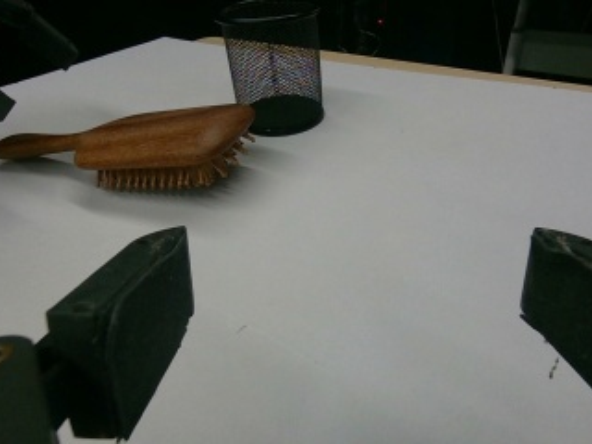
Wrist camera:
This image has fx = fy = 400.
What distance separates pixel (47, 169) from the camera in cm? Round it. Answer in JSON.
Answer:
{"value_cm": 36}
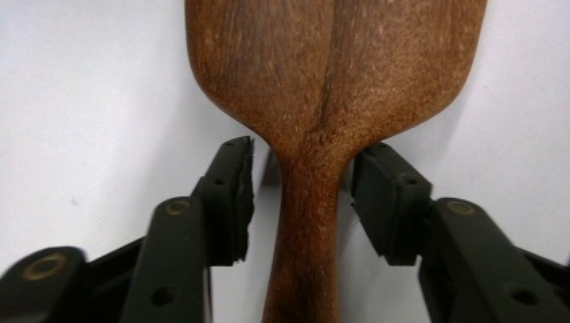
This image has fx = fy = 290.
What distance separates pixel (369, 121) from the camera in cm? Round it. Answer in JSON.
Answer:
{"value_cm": 8}
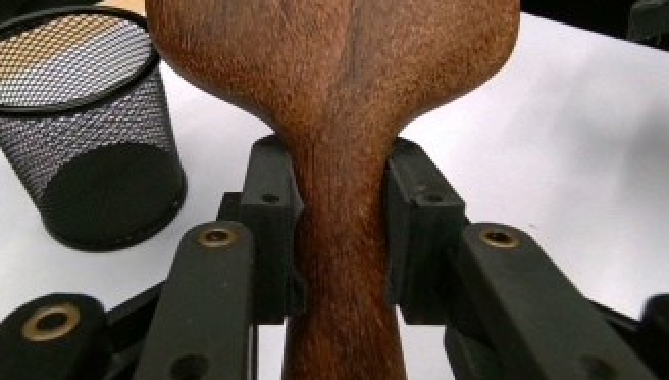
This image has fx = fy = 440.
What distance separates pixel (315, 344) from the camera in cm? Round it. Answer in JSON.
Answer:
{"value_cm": 8}
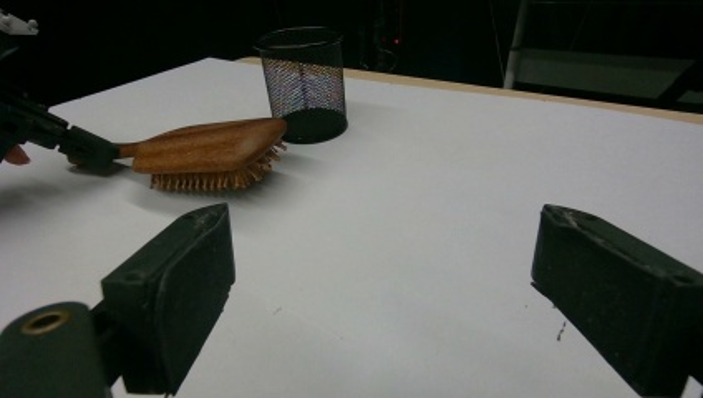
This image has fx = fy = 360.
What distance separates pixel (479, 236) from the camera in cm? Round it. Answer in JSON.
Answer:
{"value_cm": 25}
